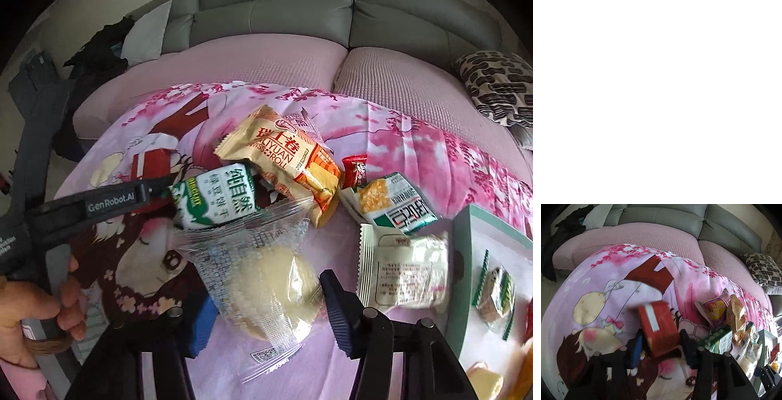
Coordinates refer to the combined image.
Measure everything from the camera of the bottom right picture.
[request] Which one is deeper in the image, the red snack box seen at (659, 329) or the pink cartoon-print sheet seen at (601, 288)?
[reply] The pink cartoon-print sheet
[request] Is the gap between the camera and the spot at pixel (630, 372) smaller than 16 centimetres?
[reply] Yes
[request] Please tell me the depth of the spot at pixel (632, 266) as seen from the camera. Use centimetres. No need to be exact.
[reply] 18 centimetres
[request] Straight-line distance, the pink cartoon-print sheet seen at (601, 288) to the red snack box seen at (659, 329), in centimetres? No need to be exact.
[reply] 12 centimetres
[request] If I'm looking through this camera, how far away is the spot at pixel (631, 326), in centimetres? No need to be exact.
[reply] 12 centimetres
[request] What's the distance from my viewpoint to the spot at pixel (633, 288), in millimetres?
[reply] 146 millimetres
